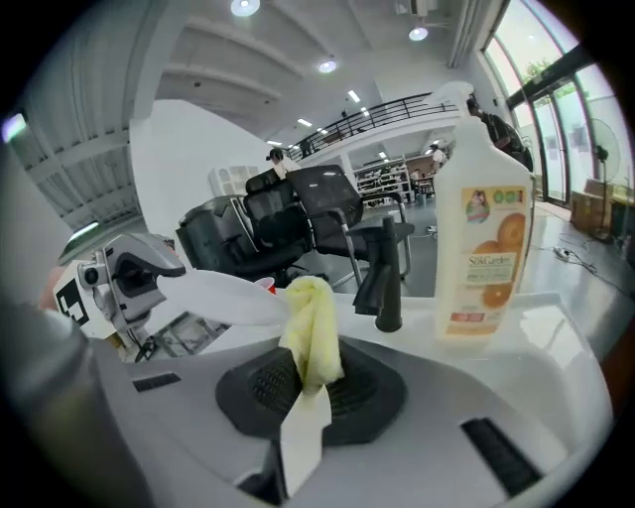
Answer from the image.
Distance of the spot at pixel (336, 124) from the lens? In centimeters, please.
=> about 433.8 centimeters
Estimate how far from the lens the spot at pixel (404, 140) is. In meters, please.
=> about 3.774 meters
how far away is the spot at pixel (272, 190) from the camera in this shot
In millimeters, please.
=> about 1286 millimeters
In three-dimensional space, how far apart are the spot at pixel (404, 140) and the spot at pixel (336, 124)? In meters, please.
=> about 2.447 meters
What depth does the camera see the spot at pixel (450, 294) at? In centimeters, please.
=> about 13.5 centimeters
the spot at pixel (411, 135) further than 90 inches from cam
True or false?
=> true
